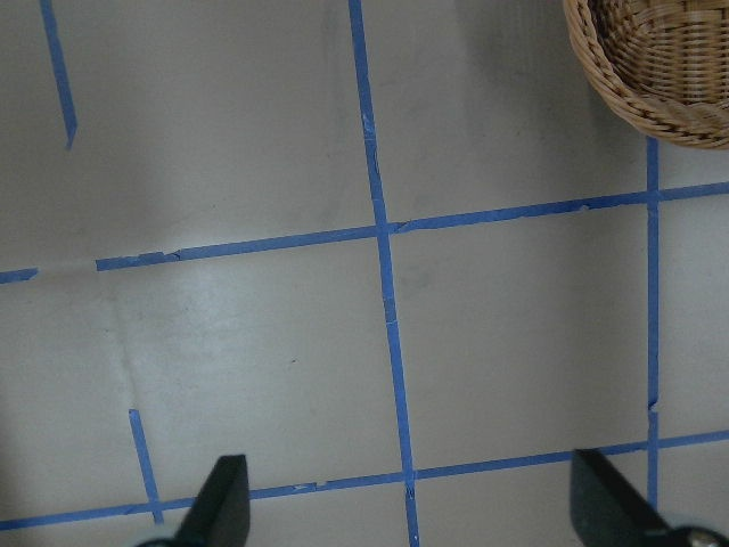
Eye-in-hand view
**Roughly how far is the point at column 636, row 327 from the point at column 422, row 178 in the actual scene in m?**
around 0.240 meters

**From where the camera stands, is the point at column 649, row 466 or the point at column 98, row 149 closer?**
the point at column 98, row 149

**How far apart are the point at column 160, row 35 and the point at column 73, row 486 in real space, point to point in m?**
around 0.416 meters

